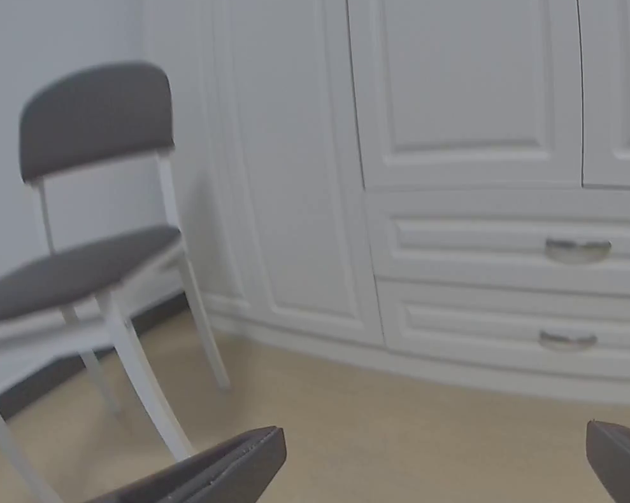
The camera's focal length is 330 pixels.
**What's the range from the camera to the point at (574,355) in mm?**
465 millimetres

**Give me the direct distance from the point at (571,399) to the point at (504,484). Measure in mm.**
256 millimetres

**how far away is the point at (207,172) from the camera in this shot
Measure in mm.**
940 millimetres

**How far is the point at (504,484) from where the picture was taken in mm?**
401 millimetres

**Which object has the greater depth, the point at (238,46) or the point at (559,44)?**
the point at (238,46)

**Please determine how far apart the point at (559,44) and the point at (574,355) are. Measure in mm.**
548 millimetres

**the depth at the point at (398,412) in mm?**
643 millimetres

